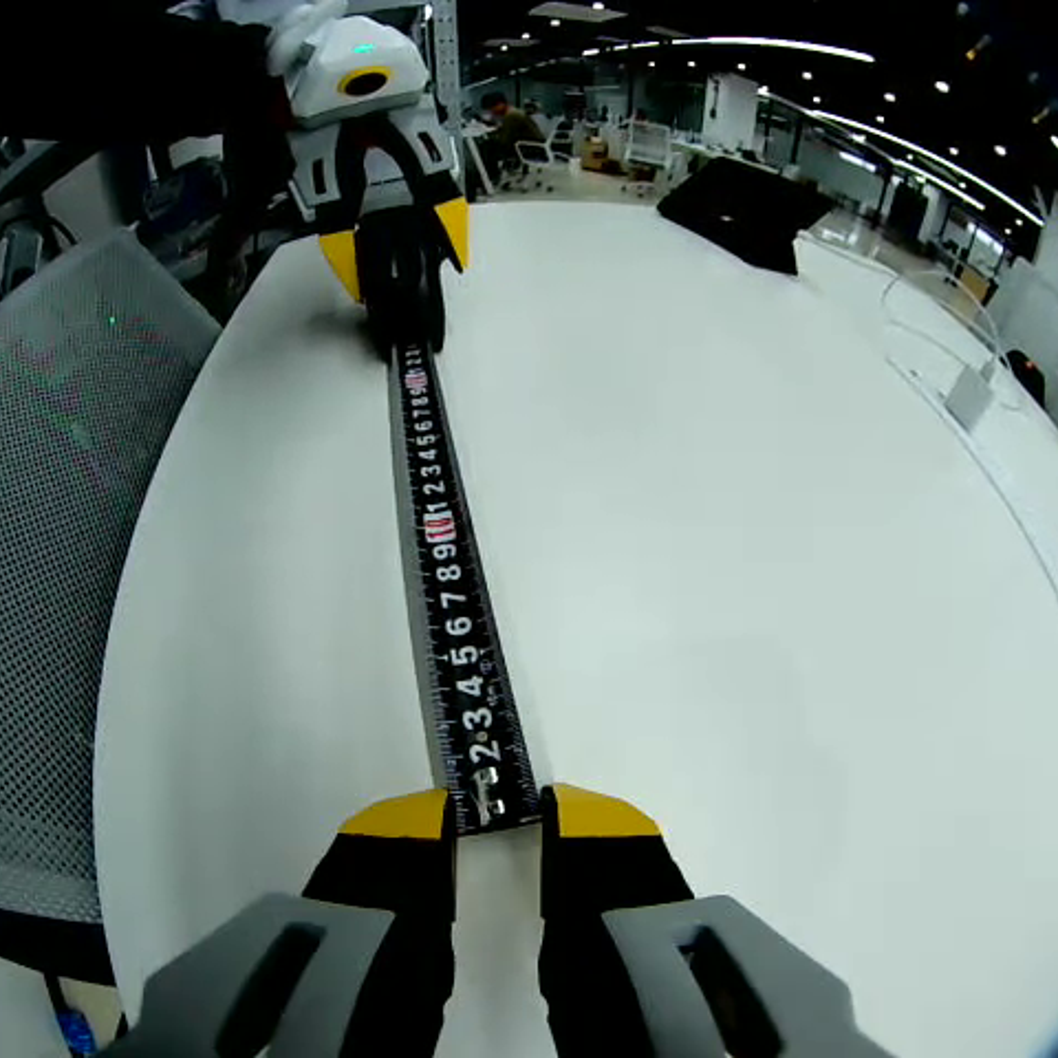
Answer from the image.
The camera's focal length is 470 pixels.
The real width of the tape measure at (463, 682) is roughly 1.0 inches.
